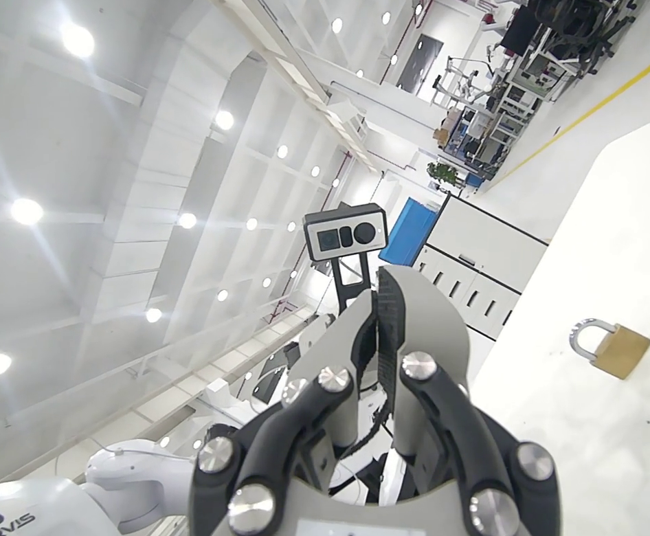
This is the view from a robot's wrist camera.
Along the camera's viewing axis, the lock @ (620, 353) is 10.2 inches out.
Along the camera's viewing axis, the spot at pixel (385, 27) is 238.3 inches out.
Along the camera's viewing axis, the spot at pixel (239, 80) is 171.1 inches out.
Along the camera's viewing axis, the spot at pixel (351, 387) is 3.2 inches out.
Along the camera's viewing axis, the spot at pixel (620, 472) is 8.5 inches out.
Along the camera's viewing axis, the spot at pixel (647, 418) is 8.5 inches out.
